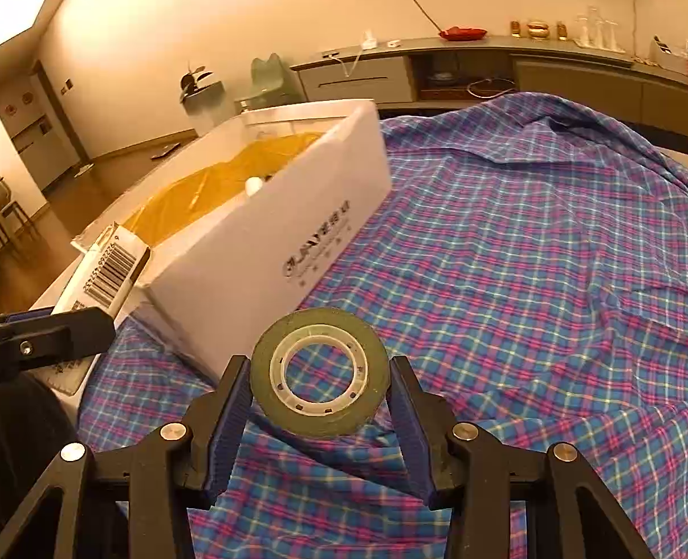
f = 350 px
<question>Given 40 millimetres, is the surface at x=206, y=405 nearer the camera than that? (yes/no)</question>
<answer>No.</answer>
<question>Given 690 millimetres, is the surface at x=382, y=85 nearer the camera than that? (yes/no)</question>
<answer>No.</answer>
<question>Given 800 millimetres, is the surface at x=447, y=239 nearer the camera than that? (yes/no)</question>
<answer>Yes.</answer>
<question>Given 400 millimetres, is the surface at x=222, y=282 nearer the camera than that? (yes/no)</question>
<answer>Yes.</answer>
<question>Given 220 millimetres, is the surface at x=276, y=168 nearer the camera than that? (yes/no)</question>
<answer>No.</answer>
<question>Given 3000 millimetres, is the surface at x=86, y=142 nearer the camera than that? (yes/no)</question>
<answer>No.</answer>
